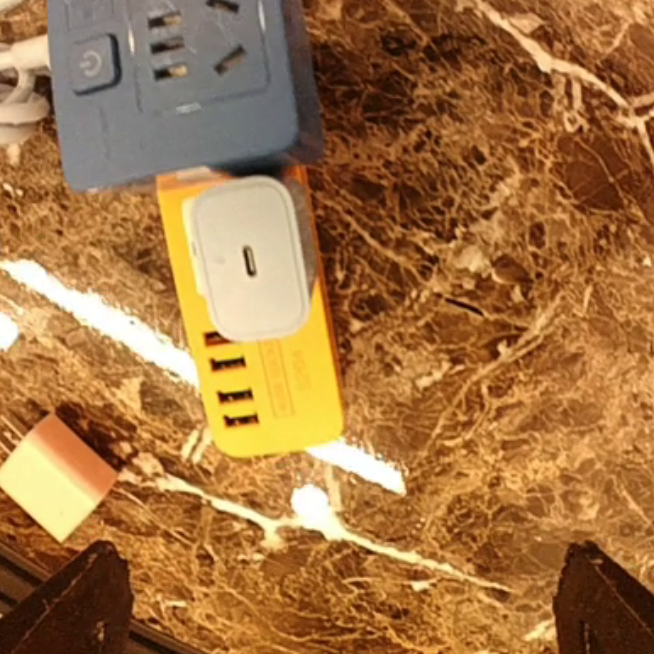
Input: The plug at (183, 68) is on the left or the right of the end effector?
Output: left
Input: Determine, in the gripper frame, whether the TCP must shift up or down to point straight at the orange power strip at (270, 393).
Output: down
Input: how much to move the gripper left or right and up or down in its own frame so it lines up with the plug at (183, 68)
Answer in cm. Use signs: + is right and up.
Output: (-3.7, 7.9)
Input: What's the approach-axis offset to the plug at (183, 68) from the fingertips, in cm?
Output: 7.0
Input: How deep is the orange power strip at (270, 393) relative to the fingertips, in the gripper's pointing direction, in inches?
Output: 4.0
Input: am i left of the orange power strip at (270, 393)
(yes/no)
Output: no
